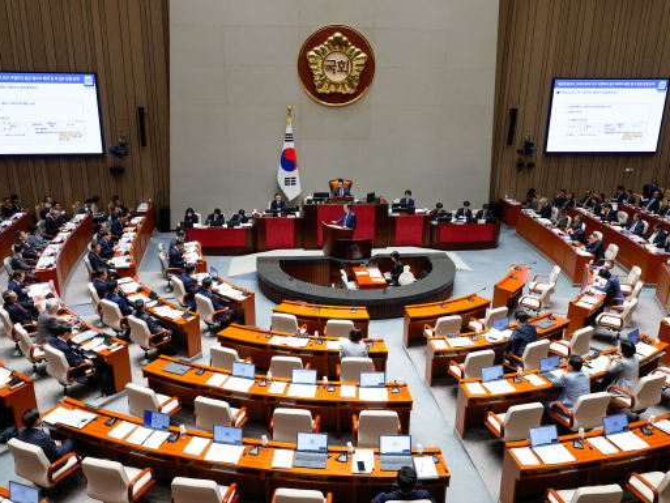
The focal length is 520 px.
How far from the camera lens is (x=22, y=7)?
14428mm

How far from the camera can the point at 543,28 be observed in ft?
54.4

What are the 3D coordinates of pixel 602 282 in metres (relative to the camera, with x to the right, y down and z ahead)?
(5.31, 0.62, 10.47)

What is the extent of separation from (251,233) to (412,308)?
6.45 m

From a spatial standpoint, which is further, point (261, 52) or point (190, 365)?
point (261, 52)

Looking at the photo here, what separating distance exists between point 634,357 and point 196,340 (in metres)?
6.54

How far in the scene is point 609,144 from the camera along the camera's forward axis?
57.5 ft

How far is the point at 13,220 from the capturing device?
44.3 ft

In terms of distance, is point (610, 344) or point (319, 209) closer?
point (610, 344)

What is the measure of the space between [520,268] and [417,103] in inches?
285

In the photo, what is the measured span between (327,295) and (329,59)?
8.32 metres

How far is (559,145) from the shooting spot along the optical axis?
691 inches

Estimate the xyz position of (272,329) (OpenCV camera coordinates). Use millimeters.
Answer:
(-1064, 1329, 8869)

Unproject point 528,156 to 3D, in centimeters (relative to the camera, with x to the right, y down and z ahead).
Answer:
(648, -320, 1767)

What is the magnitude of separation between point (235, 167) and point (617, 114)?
12525 mm

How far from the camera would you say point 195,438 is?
5640 millimetres

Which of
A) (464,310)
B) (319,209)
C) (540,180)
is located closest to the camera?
(464,310)

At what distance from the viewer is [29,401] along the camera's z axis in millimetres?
6673

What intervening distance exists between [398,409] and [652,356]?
13.0 feet

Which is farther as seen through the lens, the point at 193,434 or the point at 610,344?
the point at 610,344

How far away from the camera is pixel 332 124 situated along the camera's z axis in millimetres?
16313

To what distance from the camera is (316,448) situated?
17.9 ft

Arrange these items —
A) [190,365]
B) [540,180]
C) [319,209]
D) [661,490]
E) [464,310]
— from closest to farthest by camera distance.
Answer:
1. [661,490]
2. [190,365]
3. [464,310]
4. [319,209]
5. [540,180]
